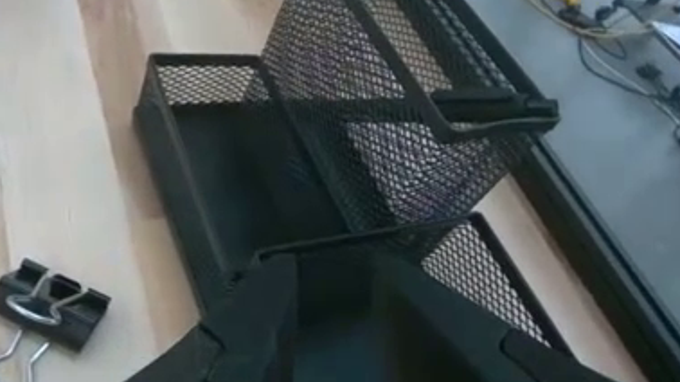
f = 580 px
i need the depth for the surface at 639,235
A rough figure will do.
200 centimeters.
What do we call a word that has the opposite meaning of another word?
A word with the opposite meaning is called an antonym.
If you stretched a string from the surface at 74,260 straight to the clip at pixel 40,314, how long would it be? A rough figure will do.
3 centimeters.
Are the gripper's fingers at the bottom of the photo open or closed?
The gripper looks open, with a gap between its fingers.
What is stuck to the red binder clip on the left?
The binder clip on the left is black, not red, and nothing appears to be stuck to it.
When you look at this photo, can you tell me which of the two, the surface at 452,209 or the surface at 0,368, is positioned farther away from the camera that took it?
The surface at 452,209.
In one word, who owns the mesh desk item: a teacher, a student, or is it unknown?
Unknown
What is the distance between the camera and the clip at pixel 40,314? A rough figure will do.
18 centimeters.
